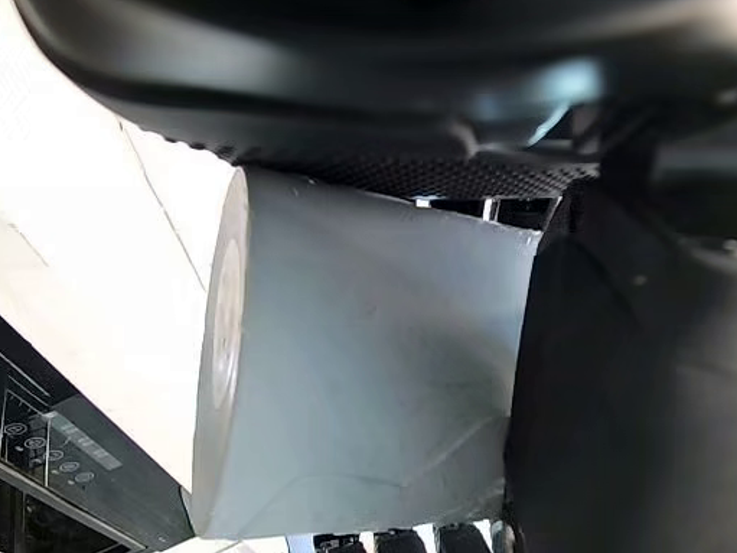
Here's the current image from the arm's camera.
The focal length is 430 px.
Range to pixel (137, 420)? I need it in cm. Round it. about 37 cm
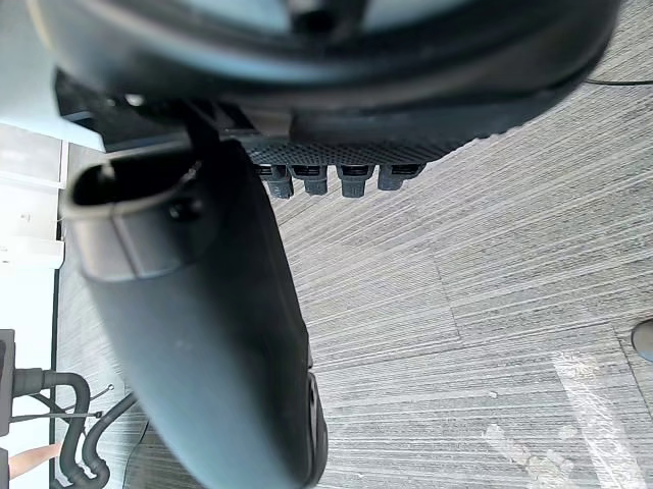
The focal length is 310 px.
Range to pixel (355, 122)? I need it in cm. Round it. about 6 cm
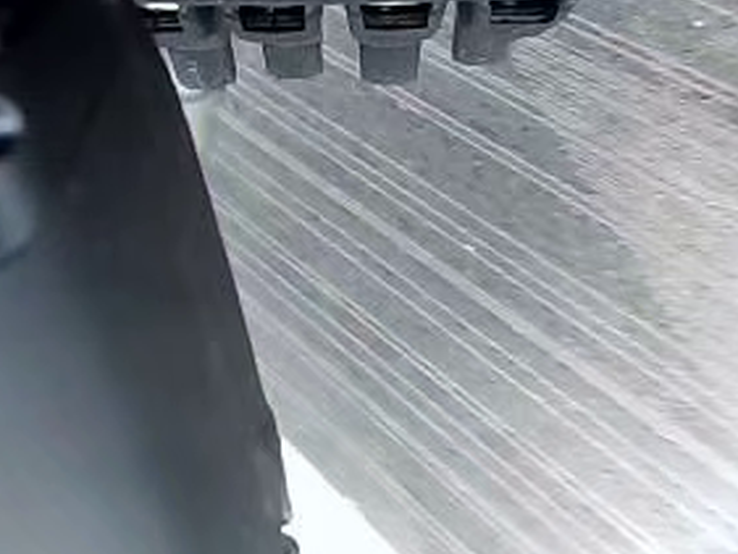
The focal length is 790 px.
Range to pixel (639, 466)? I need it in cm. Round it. about 63 cm
